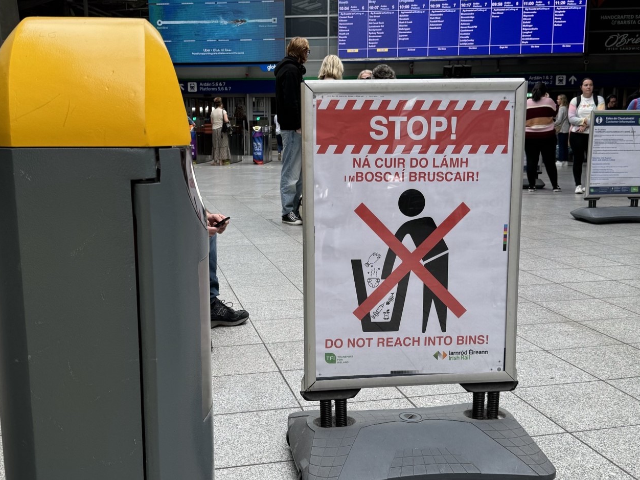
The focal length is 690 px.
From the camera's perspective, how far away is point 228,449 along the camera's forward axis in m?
2.75

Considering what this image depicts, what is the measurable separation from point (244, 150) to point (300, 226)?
17.0 m

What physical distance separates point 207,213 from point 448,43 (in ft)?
66.6

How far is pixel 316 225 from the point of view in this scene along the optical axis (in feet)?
8.29

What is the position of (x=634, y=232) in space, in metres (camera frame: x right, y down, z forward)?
(3.68, -0.09, 8.19)

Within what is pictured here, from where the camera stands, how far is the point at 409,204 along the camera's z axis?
2574 mm

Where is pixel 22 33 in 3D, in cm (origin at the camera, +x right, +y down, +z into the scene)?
(-62, -43, 142)

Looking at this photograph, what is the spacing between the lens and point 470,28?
21.1m

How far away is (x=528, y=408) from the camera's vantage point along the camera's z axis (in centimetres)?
315

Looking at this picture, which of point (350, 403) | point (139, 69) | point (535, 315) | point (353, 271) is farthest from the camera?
point (535, 315)

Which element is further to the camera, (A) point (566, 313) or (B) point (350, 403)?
(A) point (566, 313)

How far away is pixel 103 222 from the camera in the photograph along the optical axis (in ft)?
4.72

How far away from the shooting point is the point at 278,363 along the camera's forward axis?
370 centimetres

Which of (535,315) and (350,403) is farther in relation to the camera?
(535,315)

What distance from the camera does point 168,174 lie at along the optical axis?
148 cm

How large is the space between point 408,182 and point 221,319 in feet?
7.00

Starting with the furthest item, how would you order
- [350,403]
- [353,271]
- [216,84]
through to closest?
[216,84] → [350,403] → [353,271]

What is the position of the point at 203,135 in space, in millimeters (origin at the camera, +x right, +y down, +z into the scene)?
(-3781, -3391, 22194)

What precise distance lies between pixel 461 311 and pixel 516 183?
1.72 ft

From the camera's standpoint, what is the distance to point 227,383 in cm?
342

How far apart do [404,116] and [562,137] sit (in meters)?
19.1

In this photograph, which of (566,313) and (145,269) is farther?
(566,313)

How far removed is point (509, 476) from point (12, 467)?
5.33 ft
